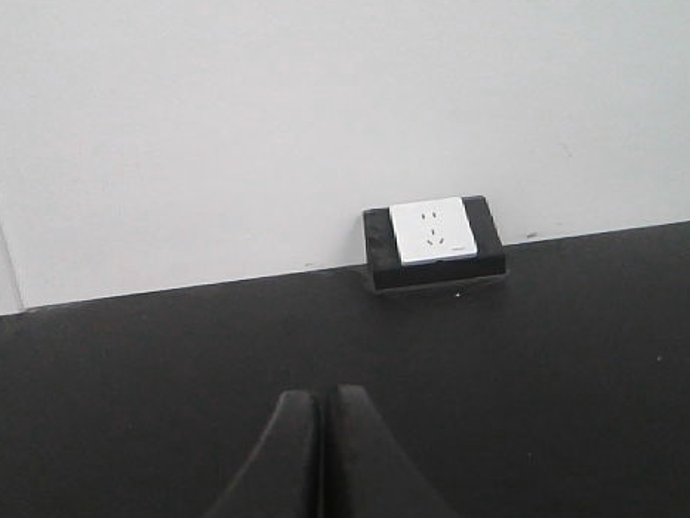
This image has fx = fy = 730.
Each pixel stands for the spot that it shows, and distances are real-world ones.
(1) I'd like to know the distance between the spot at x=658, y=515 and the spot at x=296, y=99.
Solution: That's roughly 55.4 cm.
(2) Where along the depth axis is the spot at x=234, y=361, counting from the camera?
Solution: It's 67.2 cm away.
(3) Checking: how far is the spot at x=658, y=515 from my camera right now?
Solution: 43.3 cm.
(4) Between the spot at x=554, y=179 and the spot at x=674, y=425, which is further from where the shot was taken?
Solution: Looks like the spot at x=554, y=179.
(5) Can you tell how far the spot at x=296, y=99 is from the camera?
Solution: Estimated at 81.6 cm.
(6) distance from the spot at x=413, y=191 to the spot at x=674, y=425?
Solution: That's roughly 42.9 cm.
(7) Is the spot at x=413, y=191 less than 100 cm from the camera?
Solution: yes
